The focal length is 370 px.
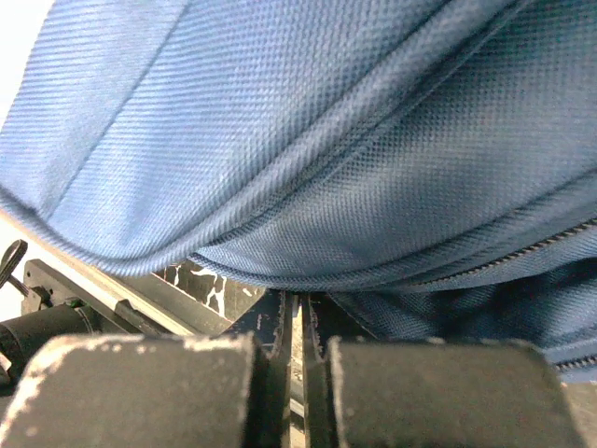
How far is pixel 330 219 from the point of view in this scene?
0.253 feet

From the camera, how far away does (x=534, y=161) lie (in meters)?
0.07

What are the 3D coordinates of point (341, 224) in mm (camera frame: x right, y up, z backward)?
(8, 1, -78)

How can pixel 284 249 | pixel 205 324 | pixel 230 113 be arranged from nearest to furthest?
1. pixel 230 113
2. pixel 284 249
3. pixel 205 324

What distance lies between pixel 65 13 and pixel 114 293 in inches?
11.74

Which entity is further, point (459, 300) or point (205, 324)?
point (205, 324)

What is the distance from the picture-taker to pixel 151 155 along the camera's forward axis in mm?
70

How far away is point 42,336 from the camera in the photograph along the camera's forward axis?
0.28 meters

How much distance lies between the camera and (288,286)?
0.320 ft

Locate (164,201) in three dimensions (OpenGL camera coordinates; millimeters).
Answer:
(-27, 5, -72)

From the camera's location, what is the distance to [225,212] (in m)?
0.07

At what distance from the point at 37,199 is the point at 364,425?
0.09m

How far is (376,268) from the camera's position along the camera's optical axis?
91mm

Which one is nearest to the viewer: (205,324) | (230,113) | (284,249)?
(230,113)

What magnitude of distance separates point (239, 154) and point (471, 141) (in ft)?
0.14

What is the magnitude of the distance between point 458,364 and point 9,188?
103 millimetres

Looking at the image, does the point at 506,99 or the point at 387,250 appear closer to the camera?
the point at 506,99

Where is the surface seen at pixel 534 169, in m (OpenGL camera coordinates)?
(0.045, 0.011, -0.069)

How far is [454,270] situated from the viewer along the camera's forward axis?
0.09 m

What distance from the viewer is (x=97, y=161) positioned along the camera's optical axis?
0.248 feet

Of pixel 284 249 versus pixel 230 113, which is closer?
pixel 230 113

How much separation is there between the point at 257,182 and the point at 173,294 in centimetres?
24.6
